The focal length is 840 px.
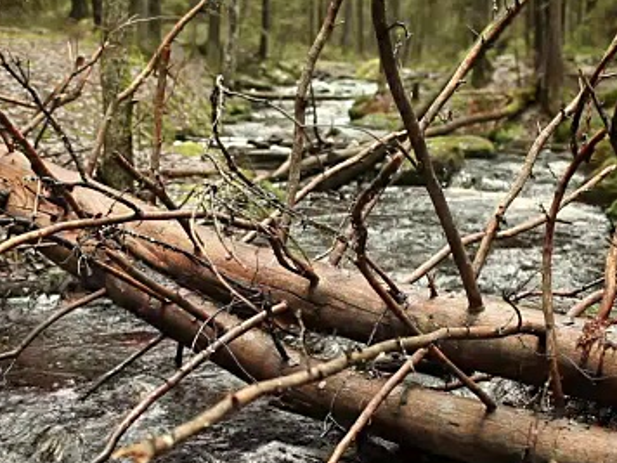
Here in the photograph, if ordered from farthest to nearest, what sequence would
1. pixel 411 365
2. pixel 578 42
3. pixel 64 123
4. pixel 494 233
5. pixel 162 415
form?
pixel 578 42, pixel 64 123, pixel 162 415, pixel 494 233, pixel 411 365

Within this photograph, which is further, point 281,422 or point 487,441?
point 281,422

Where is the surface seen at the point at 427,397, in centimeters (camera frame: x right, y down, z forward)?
(58, 81, 411)

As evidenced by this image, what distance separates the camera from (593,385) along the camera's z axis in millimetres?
3872

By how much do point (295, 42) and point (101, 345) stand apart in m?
45.6

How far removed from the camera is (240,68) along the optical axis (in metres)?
29.0

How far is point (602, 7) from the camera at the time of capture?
25.8 m

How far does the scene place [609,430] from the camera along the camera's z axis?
3.71m

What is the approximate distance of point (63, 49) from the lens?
58.2 feet

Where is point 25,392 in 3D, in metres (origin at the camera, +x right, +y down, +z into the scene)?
(-1.87, 1.06, 5.51)

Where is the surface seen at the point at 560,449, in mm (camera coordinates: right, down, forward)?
(1081, 937, 3653)

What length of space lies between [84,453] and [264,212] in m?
1.86

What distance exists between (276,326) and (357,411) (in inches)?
23.6

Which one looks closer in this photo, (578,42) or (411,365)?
(411,365)

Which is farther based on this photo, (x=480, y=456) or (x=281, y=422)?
(x=281, y=422)

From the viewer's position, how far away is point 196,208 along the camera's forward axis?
13.4ft

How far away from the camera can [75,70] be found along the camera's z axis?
7216 mm

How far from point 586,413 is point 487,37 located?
6.31 feet

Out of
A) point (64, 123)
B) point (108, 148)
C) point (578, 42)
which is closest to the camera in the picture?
point (108, 148)

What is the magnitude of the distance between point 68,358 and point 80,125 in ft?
25.4

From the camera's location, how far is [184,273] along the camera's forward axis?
5.05 m

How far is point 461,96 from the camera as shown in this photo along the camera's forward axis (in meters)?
21.7

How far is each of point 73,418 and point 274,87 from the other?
77.6ft
